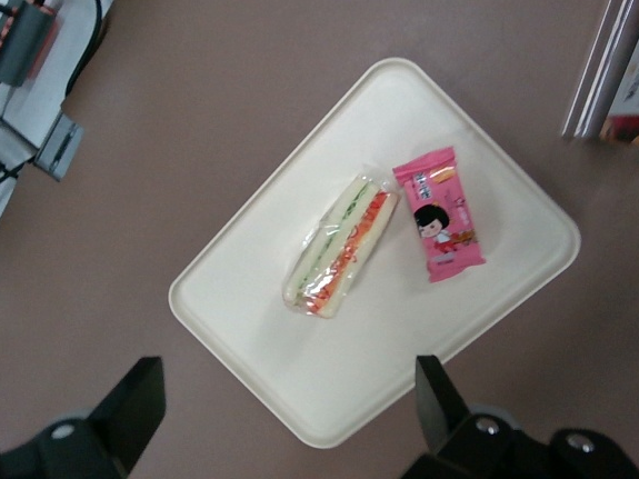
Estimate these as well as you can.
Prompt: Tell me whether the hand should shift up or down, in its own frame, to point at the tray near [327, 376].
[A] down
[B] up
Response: [A] down

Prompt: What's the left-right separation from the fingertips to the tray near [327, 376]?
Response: 1.6 cm right

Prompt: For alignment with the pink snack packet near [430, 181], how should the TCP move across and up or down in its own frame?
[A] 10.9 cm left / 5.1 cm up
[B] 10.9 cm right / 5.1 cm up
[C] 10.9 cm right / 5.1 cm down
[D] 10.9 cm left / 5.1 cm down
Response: [B] 10.9 cm right / 5.1 cm up

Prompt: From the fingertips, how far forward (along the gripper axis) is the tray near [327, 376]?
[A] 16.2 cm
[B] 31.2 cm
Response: [B] 31.2 cm

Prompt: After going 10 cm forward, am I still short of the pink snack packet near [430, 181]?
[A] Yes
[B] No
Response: [A] Yes

